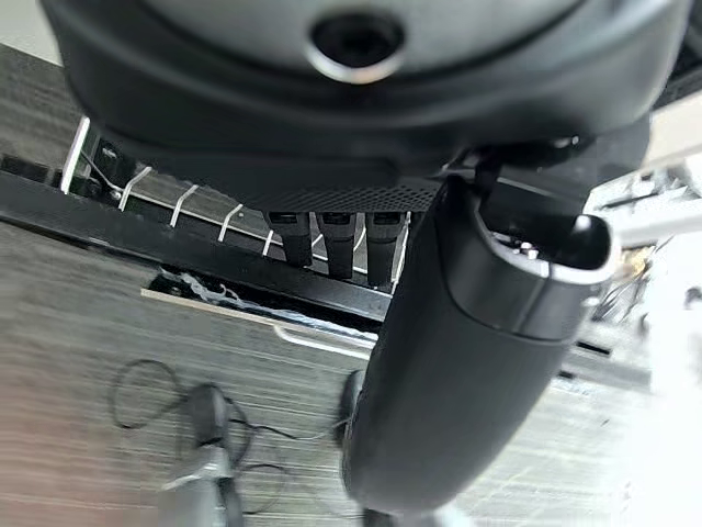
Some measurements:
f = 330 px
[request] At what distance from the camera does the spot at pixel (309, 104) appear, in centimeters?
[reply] about 4.7 cm
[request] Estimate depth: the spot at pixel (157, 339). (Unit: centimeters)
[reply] about 62.9 cm
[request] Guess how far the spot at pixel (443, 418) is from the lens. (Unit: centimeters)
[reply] about 7.5 cm
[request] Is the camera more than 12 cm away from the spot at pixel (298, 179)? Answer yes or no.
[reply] no
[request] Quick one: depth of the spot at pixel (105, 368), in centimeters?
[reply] about 59.8 cm
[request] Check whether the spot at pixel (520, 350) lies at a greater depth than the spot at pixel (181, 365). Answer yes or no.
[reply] no
